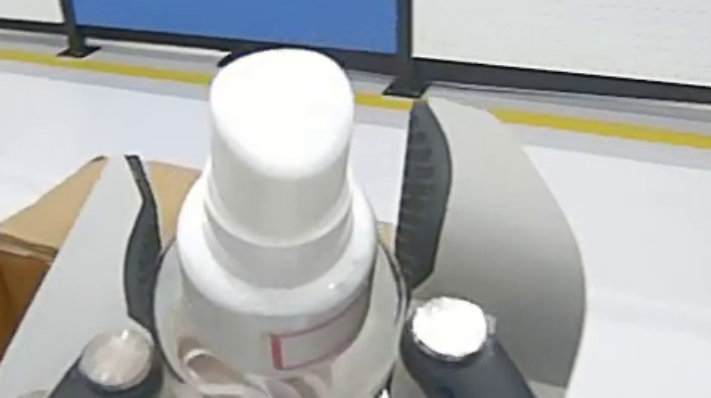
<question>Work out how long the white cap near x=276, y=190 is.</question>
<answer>Around 2.4 cm.</answer>
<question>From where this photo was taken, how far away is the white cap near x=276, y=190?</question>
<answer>Around 8.5 cm.</answer>
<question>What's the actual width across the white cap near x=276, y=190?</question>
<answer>Around 1.6 cm.</answer>
